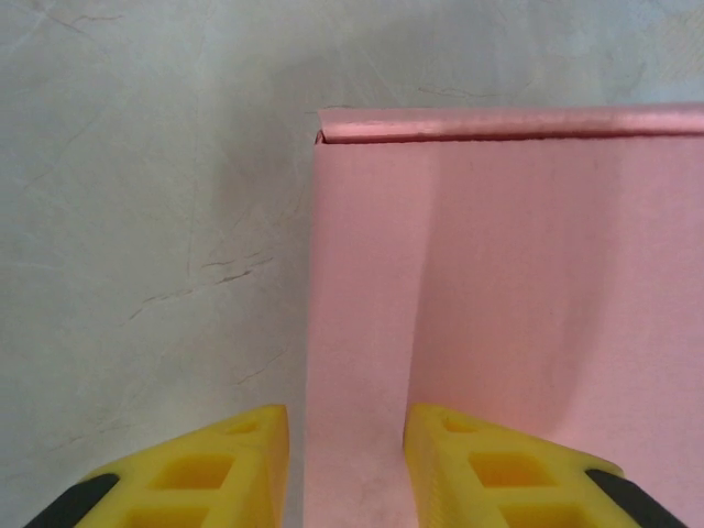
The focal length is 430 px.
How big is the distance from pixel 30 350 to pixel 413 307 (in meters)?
0.080

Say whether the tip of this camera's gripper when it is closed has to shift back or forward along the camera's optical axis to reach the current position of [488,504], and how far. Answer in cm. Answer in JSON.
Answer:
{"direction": "back", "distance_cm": 3.7}

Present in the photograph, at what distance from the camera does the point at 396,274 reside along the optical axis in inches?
3.80

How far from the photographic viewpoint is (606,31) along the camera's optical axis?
11.22 inches

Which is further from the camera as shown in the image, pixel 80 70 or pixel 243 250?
pixel 243 250

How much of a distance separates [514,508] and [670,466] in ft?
0.274

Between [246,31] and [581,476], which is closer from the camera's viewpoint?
[581,476]

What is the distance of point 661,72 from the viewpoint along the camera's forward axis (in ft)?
1.184

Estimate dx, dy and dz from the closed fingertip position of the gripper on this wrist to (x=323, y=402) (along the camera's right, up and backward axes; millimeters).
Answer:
(-6, 4, -7)

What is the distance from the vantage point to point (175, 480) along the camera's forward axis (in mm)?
70

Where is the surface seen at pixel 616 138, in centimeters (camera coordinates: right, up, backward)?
(6.3, 2.9, -9.9)

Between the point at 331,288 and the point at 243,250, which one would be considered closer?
the point at 331,288

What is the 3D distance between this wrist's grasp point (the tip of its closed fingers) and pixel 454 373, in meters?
0.028

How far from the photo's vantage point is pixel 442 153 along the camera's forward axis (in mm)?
95

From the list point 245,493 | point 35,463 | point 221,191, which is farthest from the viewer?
point 221,191

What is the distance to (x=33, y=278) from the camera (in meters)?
0.087

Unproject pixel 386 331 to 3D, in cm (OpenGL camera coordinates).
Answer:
(0.9, -1.5, -9.8)

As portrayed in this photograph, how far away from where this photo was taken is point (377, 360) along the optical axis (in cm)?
9.8

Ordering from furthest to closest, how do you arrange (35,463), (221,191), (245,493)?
(221,191) → (35,463) → (245,493)

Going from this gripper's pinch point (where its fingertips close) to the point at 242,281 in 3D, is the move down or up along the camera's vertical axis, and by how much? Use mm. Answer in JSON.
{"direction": "up", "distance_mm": 31}

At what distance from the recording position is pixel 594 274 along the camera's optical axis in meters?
0.100

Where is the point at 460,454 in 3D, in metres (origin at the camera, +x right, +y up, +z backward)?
(0.018, -0.030, -0.068)

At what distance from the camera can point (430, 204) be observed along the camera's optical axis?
0.096 metres

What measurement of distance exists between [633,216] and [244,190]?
3.78 inches

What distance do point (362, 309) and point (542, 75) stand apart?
19.7 centimetres

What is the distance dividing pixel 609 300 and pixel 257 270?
8.9 cm

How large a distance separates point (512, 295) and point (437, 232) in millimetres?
23
